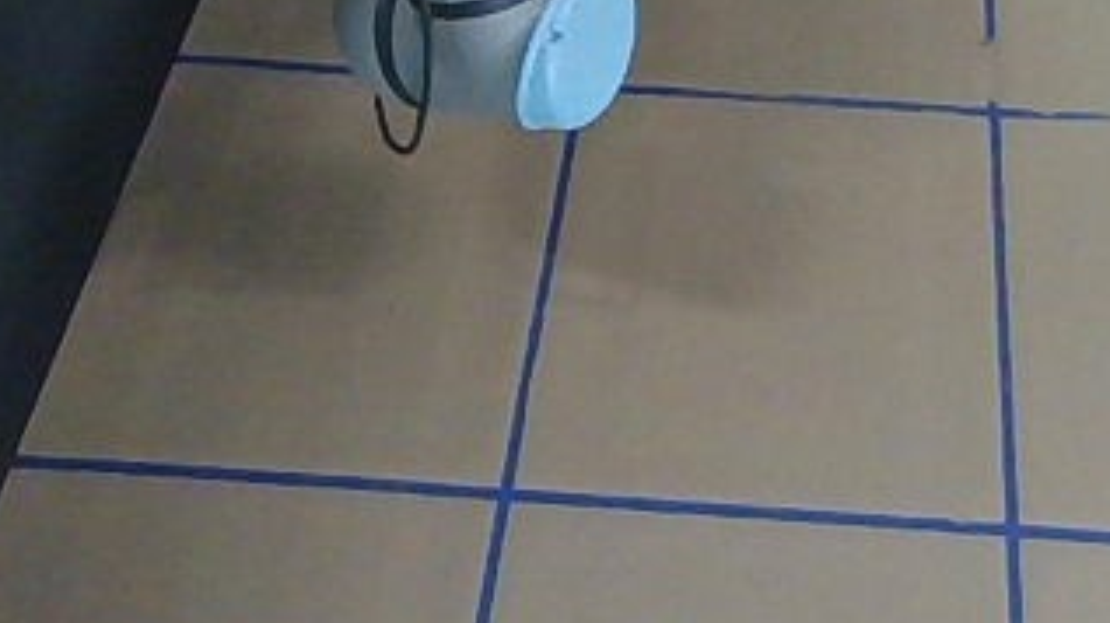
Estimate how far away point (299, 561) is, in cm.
98.9
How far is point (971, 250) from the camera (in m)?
1.148
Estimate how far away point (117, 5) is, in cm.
134.4
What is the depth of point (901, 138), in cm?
121.5
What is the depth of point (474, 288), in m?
1.124
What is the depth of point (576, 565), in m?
0.992
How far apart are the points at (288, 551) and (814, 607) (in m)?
0.408
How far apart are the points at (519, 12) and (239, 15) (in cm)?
61.3
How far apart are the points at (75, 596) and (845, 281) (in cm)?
65.5
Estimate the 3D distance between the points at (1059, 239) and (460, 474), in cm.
55.4
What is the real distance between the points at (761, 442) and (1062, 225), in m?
0.341
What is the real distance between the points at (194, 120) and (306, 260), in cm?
20.0
